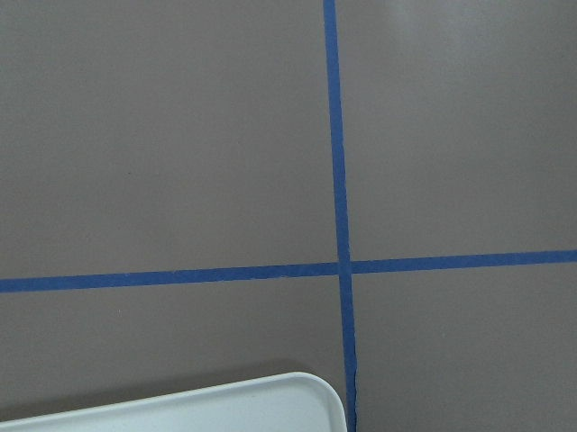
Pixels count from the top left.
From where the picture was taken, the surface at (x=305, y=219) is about 33.3 centimeters away.
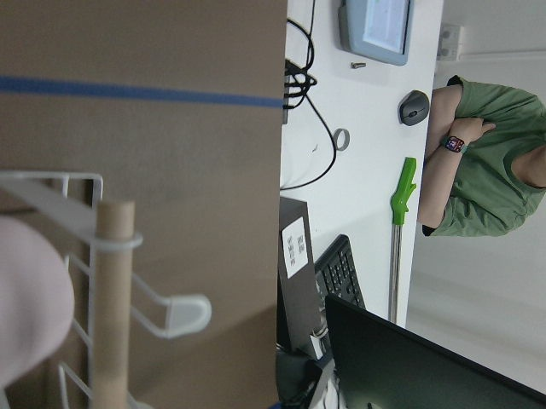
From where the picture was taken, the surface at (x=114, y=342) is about 15.4 centimeters away.
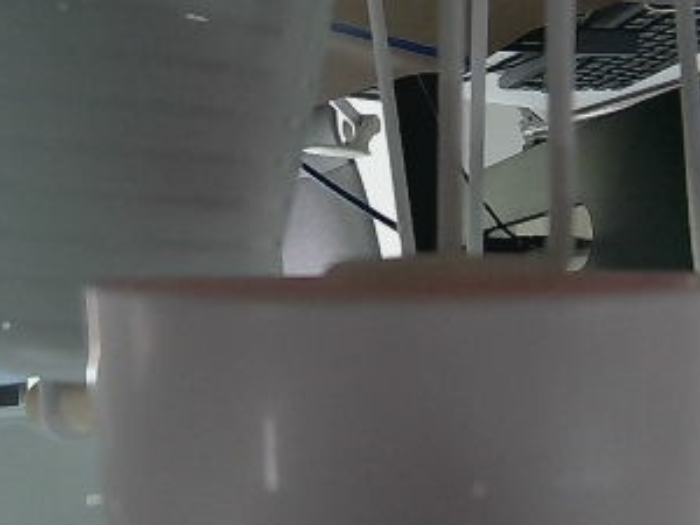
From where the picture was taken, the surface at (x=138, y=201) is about 15.6 centimeters away.
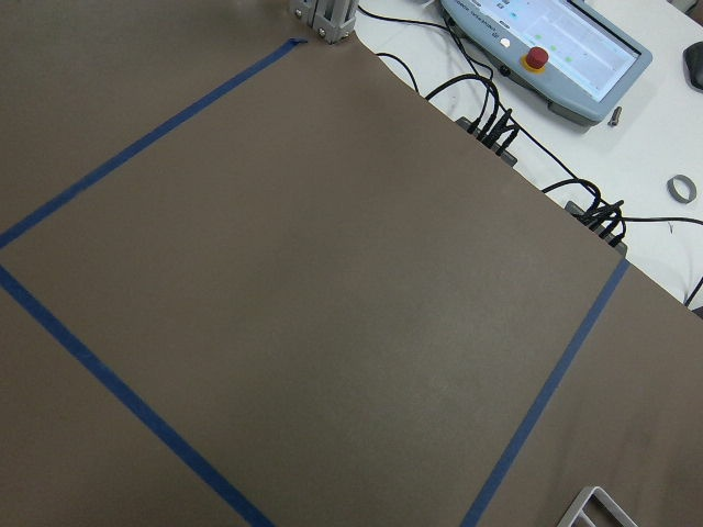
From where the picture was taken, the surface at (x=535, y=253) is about 48.7 centimeters away.
